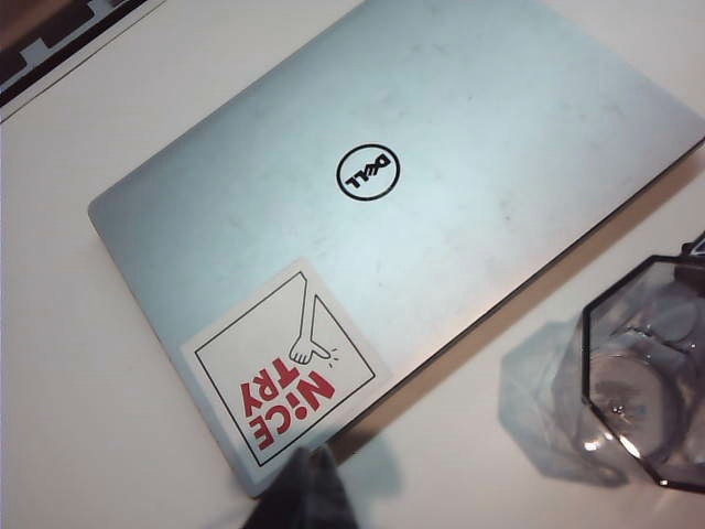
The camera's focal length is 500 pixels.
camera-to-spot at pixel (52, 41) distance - 44.4 centimetres.
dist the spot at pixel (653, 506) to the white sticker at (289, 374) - 19.2 centimetres.
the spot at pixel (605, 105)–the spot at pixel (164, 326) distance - 29.2 centimetres.
